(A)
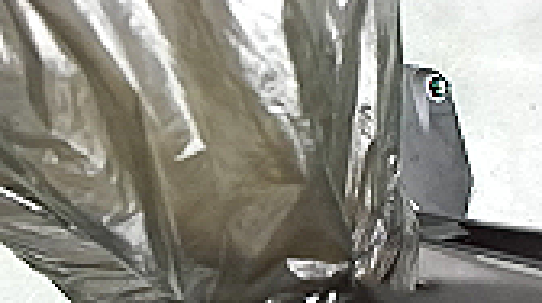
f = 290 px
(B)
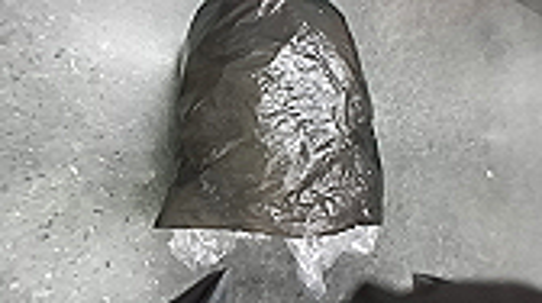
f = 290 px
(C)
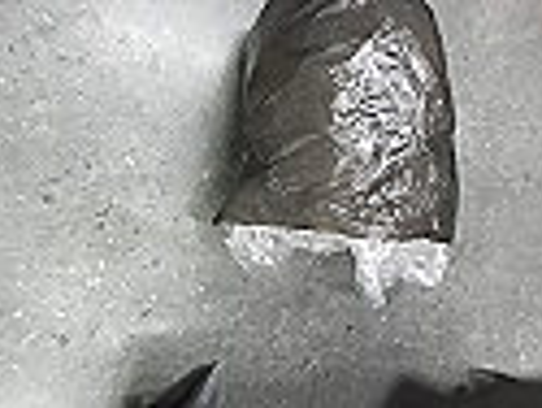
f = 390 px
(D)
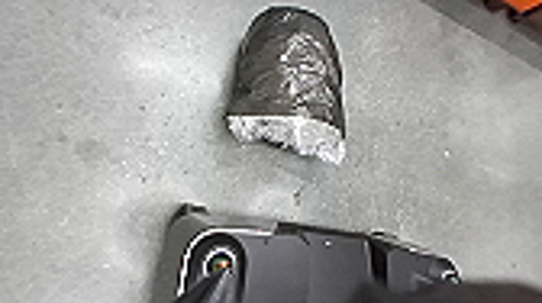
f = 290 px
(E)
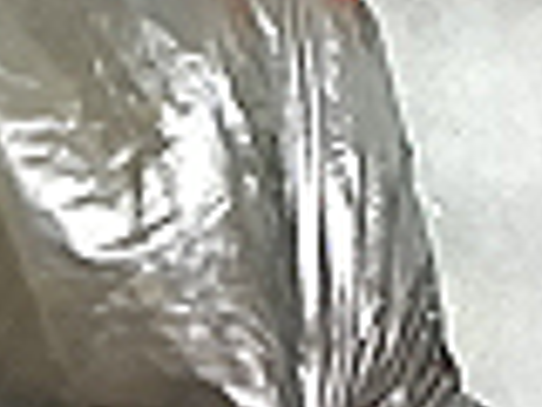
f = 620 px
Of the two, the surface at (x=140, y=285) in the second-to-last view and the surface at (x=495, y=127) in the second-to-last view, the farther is the surface at (x=495, y=127) in the second-to-last view.
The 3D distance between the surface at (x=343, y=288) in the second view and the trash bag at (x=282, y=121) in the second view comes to 45.1 cm.
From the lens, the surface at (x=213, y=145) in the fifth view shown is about 13.5 cm away.
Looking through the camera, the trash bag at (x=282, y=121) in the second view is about 30.1 cm away.
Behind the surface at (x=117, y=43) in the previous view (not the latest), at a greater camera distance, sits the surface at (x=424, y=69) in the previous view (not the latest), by 45.2 cm.
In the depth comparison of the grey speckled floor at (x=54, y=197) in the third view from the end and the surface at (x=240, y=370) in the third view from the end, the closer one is the grey speckled floor at (x=54, y=197) in the third view from the end.
